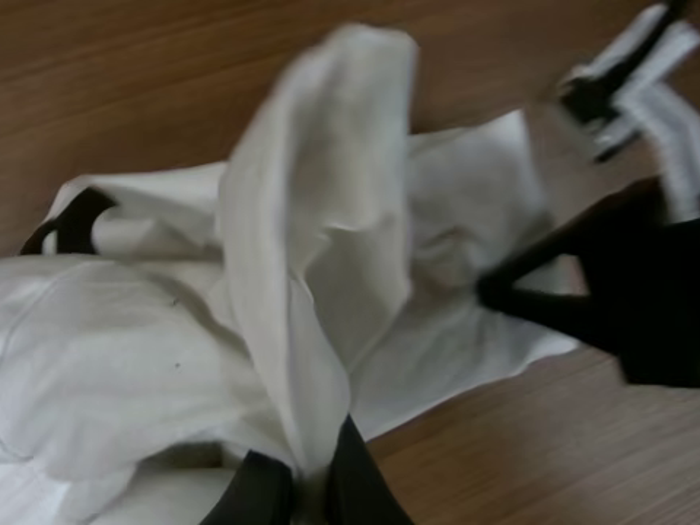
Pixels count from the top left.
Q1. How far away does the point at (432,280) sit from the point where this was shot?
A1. ~27.2 cm

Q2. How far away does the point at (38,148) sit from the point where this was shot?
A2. ~22.6 cm

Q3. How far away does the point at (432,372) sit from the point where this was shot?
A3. ~26.8 cm

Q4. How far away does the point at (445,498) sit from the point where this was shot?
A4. ~27.7 cm

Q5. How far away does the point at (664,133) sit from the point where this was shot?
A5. ~18.1 cm

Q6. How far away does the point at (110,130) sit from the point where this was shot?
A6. ~23.6 cm

